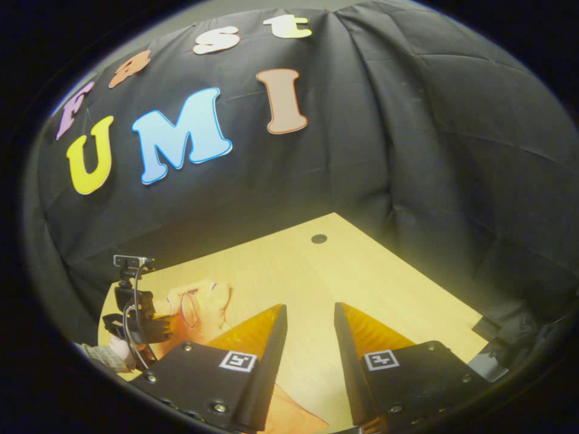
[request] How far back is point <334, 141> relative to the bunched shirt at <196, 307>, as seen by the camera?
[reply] about 25.8 centimeters
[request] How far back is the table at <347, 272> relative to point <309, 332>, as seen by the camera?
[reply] about 15.1 centimeters
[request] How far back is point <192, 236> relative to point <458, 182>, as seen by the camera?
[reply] about 23.6 centimeters
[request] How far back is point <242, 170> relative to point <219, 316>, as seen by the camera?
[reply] about 25.9 centimeters
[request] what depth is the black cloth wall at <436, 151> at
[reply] about 45.4 centimeters
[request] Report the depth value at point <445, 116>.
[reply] about 37.3 centimeters
